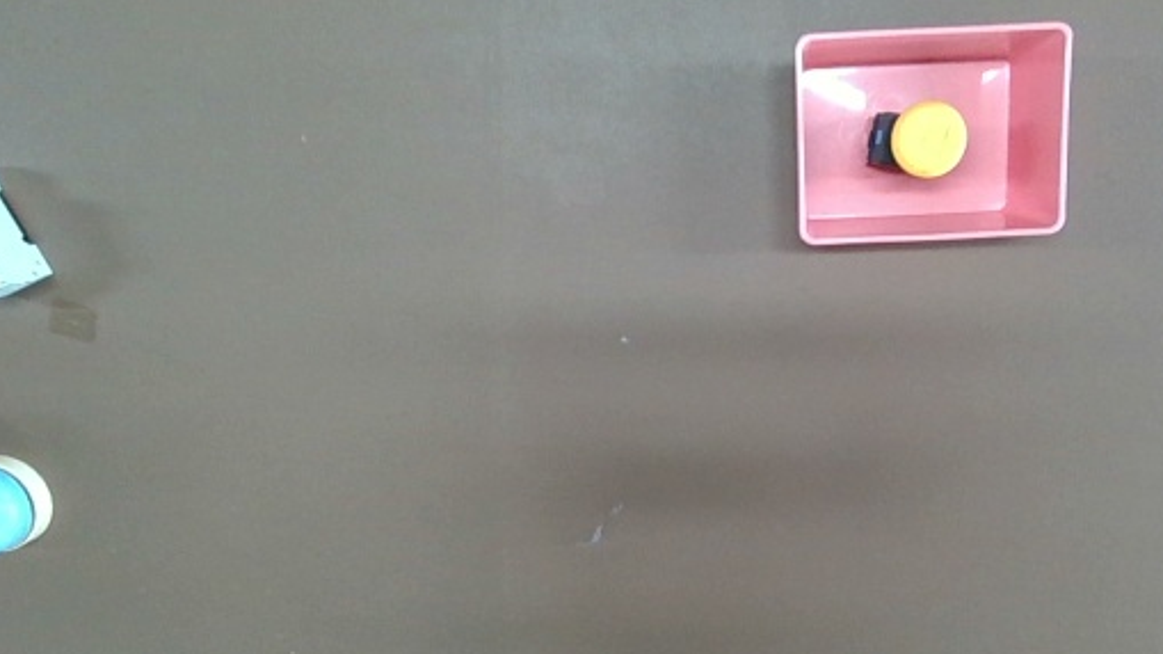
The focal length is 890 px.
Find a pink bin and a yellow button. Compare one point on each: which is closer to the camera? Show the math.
Pink bin: pixel (1001, 74), depth ≈ 52.4 cm
Yellow button: pixel (931, 136), depth ≈ 45.7 cm
Compare the depths: 45.7 < 52.4
Closer to the camera: yellow button
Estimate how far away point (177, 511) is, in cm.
59.2
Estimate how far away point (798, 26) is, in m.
0.521
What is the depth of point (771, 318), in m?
0.560
